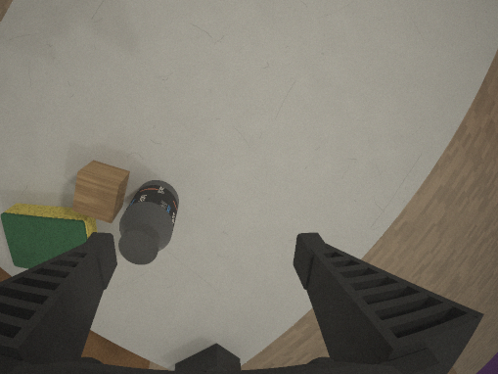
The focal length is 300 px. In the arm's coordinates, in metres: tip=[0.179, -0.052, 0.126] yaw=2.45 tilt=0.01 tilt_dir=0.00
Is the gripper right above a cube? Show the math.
Cube: pixel (100, 191)
Spot straight below the gripper: (207, 147)
Error right in the image ≈ -0.095 m
Error up in the image ≈ -0.031 m
Image right, in the arm's axes = (cos(yaw), sin(yaw)) = (cos(2.45), sin(2.45)) = (-0.770, 0.638)
Image up, in the arm's axes = (-sin(yaw), cos(yaw)) = (-0.638, -0.770)
Move = error right · image right + error up · image up = -0.095 · (-0.770, 0.638) + (-0.031) · (-0.638, -0.770) = (0.093, -0.037) m
Goal = tip + move = (0.179, -0.052) + (0.093, -0.037) = (0.272, -0.089) m
Length of the move = √(0.093² + (-0.037)²) = 0.100 m
Lined up (within 0.02 m)? 0.100 ≥ 0.02, so no
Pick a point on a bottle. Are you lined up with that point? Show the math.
Bottle: pixel (148, 222)
Spot straight below the gripper: (207, 147)
Error right in the image ≈ -0.044 m
Error up in the image ≈ -0.041 m
Image right, in the arm's axes = (cos(yaw), sin(yaw)) = (cos(2.45), sin(2.45)) = (-0.770, 0.638)
Image up, in the arm's axes = (-sin(yaw), cos(yaw)) = (-0.638, -0.770)
Move = error right · image right + error up · image up = -0.044 · (-0.770, 0.638) + (-0.041) · (-0.638, -0.770) = (0.060, 0.003) m
Goal = tip + move = (0.179, -0.052) + (0.060, 0.003) = (0.239, -0.049) m
Length of the move = √(0.060² + 0.003²) = 0.060 m
Lined up (within 0.02 m)? 0.060 ≥ 0.02, so no
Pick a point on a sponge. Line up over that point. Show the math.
Sponge: pixel (43, 232)
Spot straight below the gripper: (207, 147)
Error right in the image ≈ -0.169 m
Error up in the image ≈ -0.081 m
Image right, in the arm's axes = (cos(yaw), sin(yaw)) = (cos(2.45), sin(2.45)) = (-0.770, 0.638)
Image up, in the arm's axes = (-sin(yaw), cos(yaw)) = (-0.638, -0.770)
Move = error right · image right + error up · image up = -0.169 · (-0.770, 0.638) + (-0.081) · (-0.638, -0.770) = (0.182, -0.045) m
Goal = tip + move = (0.179, -0.052) + (0.182, -0.045) = (0.361, -0.097) m
Length of the move = √(0.182² + (-0.045)²) = 0.187 m
Lined up before moving (within 0.02 m)? 0.187 ≥ 0.02, so no
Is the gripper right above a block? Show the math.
Block: pixel (210, 360)
Spot straight below the gripper: (207, 147)
Error right in the image ≈ 0.006 m
Error up in the image ≈ -0.273 m
Image right, in the arm's axes = (cos(yaw), sin(yaw)) = (cos(2.45), sin(2.45)) = (-0.770, 0.638)
Image up, in the arm's axes = (-sin(yaw), cos(yaw)) = (-0.638, -0.770)
Move = error right · image right + error up · image up = 0.006 · (-0.770, 0.638) + (-0.273) · (-0.638, -0.770) = (0.170, 0.214) m
Goal = tip + move = (0.179, -0.052) + (0.170, 0.214) = (0.349, 0.162) m
Length of the move = √(0.170² + 0.214²) = 0.273 m
Lined up (within 0.02 m)? 0.273 ≥ 0.02, so no
